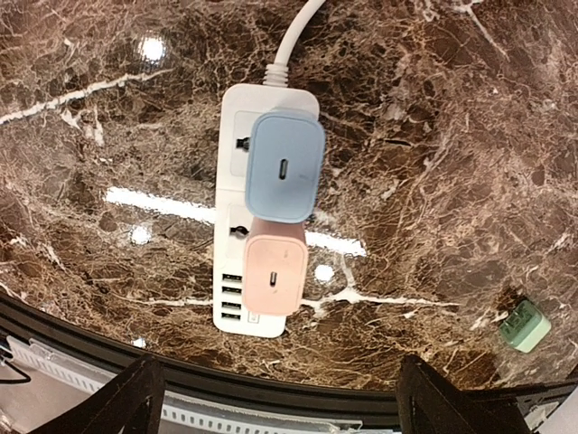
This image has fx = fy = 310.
Which of the pale blue adapter or the pink plug would a wiper moving downward from the image's top border reach sooner?
Answer: the pale blue adapter
Measured horizontally, which side edge of the photo is a longer distance from the small green block at pixel x=526, y=325: left or right?
Answer: left
If a gripper meant to grasp the rightmost of the small green block at pixel x=526, y=325 or the pale blue adapter in the image slipped onto the other one, which did it end up grasping?
Answer: the pale blue adapter
If this scene were split into depth-ordered layers for compositing, would the layer for the pale blue adapter sit above the layer for the small green block at pixel x=526, y=325?
Answer: yes
